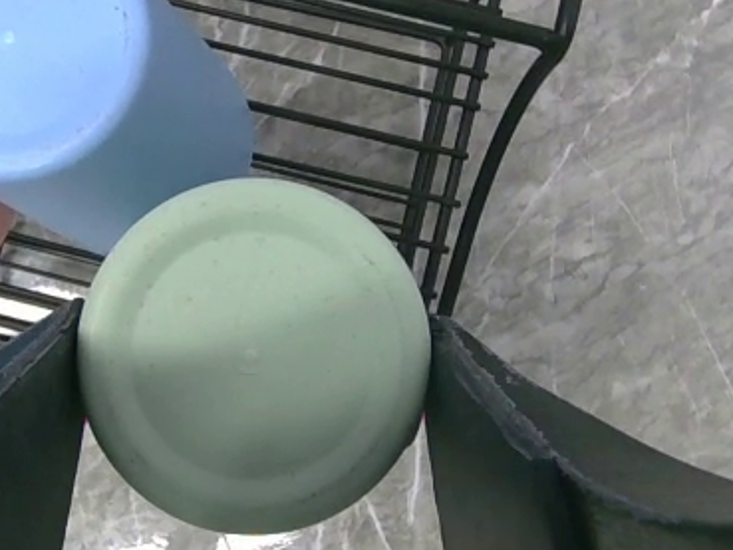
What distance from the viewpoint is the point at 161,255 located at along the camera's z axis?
0.127m

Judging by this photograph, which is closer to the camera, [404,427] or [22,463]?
[22,463]

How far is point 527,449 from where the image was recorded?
0.087 metres

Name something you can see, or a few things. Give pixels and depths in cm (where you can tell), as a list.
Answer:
- blue cup [30,54]: 15.1 cm
- black thin-wire dish rack [495,20]
- matte pale-green tumbler [257,413]: 12.9 cm

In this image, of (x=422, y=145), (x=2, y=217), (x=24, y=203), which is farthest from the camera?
(x=422, y=145)

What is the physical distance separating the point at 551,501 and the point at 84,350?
0.276 feet

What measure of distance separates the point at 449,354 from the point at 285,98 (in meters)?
0.326

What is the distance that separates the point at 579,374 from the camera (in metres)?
0.439

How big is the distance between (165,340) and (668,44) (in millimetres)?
406

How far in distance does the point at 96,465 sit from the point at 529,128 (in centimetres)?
30.2

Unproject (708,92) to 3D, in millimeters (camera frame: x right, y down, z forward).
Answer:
(191, -103, 450)

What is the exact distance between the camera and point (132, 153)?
170mm

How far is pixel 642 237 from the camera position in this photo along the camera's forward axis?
444 mm

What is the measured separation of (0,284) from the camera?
1.339 feet

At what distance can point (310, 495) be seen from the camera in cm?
13.1

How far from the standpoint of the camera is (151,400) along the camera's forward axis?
0.416 feet

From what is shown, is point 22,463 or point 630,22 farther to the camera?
point 630,22

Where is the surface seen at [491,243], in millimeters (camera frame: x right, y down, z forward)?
(68, -18, 437)
